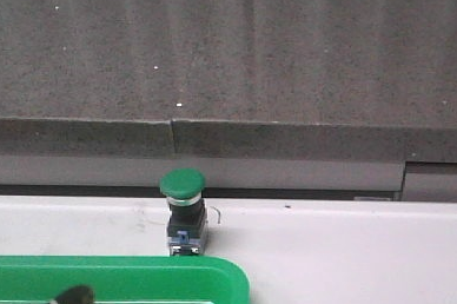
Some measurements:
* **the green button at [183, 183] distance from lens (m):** 0.488
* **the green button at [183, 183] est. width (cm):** 3.6
